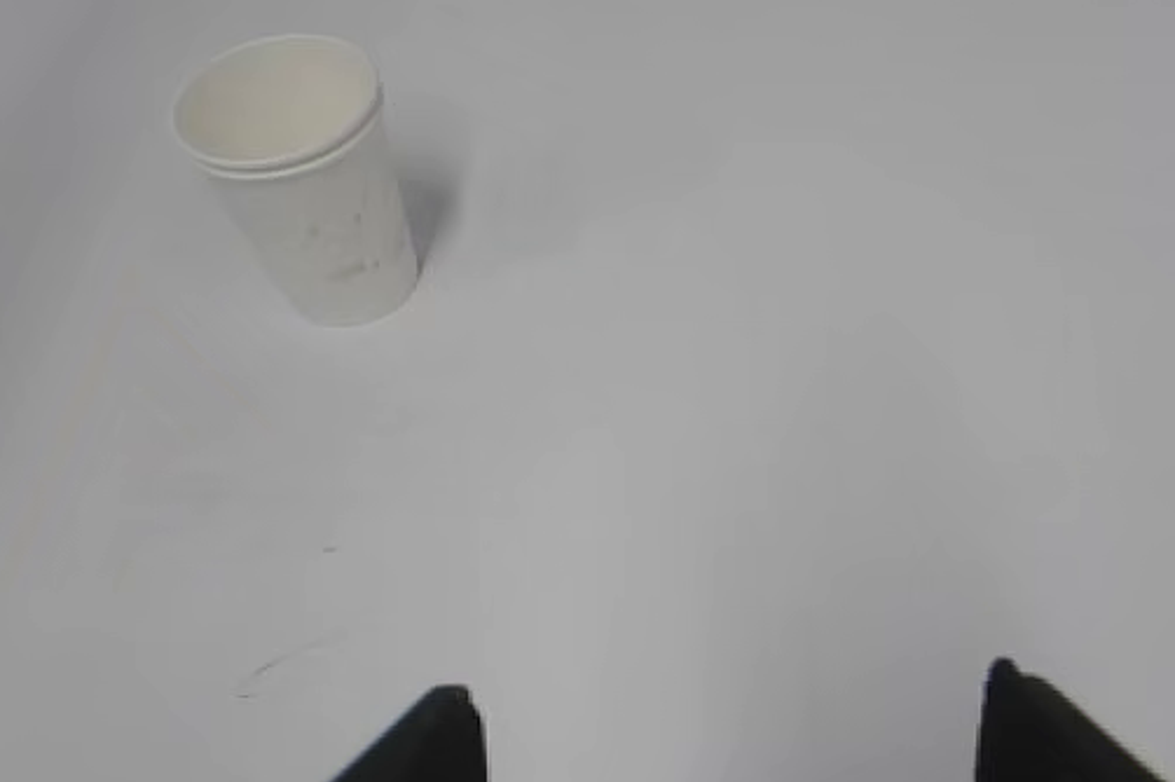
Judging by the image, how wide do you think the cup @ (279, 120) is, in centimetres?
Around 6.0 cm
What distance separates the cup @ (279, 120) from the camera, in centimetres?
Around 44.6 cm
